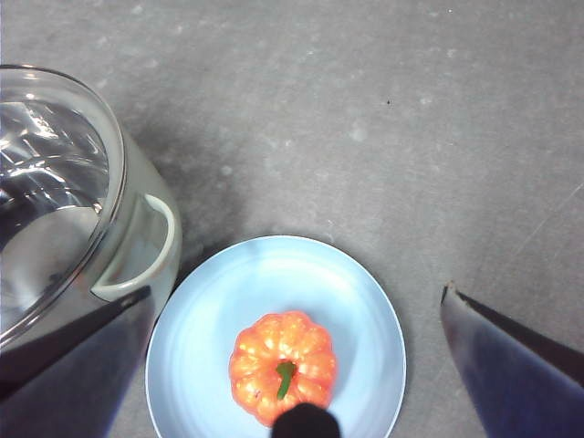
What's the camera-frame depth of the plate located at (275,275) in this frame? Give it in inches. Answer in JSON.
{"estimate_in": 14.5}

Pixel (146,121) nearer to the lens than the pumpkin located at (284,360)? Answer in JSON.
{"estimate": false}

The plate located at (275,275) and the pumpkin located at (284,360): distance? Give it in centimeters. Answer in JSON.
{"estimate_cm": 9.8}

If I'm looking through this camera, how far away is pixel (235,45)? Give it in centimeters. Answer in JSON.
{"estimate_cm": 51.7}

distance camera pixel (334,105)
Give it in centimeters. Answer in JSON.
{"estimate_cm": 46.2}

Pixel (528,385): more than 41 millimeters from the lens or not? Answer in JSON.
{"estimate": true}

